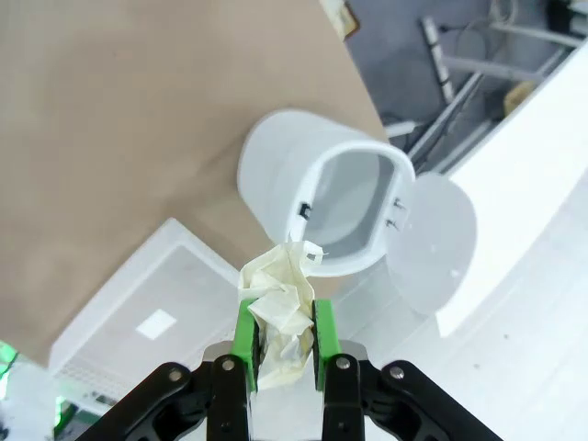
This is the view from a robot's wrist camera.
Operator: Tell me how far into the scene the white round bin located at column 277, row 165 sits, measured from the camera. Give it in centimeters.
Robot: Looking through the camera, the white round bin located at column 277, row 165 is about 29 cm away.
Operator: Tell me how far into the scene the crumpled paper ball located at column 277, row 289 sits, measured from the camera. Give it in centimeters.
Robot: Looking through the camera, the crumpled paper ball located at column 277, row 289 is about 13 cm away.
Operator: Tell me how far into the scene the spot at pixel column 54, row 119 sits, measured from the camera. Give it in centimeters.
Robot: Looking through the camera, the spot at pixel column 54, row 119 is about 25 cm away.
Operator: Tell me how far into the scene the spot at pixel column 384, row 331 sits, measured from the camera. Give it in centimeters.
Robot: Looking through the camera, the spot at pixel column 384, row 331 is about 149 cm away.
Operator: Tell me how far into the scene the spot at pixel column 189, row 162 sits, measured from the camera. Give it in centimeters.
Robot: Looking through the camera, the spot at pixel column 189, row 162 is about 34 cm away.
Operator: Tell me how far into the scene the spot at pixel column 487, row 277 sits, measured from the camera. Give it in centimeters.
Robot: Looking through the camera, the spot at pixel column 487, row 277 is about 89 cm away.
